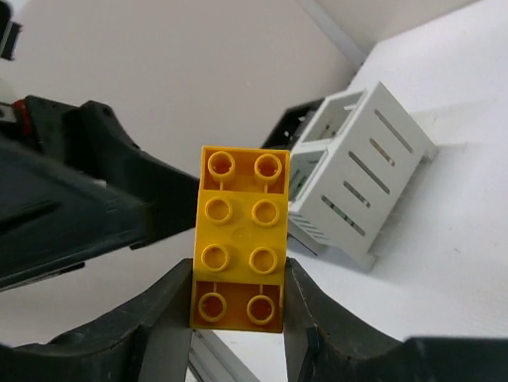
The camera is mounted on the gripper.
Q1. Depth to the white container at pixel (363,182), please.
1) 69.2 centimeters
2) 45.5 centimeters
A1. 2)

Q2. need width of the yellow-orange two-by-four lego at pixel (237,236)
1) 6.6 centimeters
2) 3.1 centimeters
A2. 2)

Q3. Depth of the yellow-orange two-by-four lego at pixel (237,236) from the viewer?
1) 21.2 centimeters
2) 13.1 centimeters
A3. 2)

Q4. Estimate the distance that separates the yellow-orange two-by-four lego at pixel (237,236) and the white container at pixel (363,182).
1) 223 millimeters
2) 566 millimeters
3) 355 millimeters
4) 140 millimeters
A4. 3)

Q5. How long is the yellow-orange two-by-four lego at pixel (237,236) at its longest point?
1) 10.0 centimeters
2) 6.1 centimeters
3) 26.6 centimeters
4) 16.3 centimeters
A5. 2)

